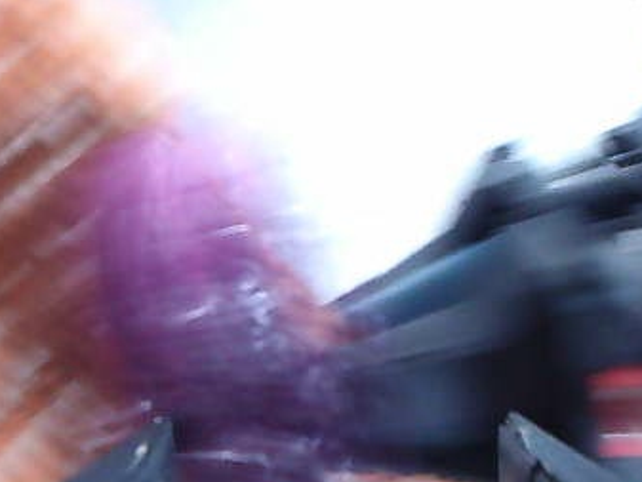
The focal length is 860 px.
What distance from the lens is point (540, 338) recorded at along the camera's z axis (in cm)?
17.3

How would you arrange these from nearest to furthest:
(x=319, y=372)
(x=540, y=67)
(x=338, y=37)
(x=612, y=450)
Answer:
1. (x=612, y=450)
2. (x=319, y=372)
3. (x=338, y=37)
4. (x=540, y=67)

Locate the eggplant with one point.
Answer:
[220,366]

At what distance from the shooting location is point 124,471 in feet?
0.340

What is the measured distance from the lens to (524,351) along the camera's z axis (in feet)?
0.569

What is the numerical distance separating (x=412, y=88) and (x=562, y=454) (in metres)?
0.414

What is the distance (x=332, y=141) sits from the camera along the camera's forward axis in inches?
17.22

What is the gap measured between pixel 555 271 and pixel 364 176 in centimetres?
27.4

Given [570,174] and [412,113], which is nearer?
[570,174]

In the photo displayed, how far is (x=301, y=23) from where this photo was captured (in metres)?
0.451

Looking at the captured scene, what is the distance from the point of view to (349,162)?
0.440m

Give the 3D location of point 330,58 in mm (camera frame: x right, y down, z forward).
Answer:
(5, -96, 459)

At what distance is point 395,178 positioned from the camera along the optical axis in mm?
464

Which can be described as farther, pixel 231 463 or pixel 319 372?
pixel 319 372

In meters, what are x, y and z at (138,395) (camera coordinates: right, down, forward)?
(-0.042, 0.035, 0.198)

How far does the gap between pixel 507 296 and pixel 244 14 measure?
0.281 metres

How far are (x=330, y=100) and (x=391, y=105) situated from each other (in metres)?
0.051

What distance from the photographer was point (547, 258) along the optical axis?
0.583ft
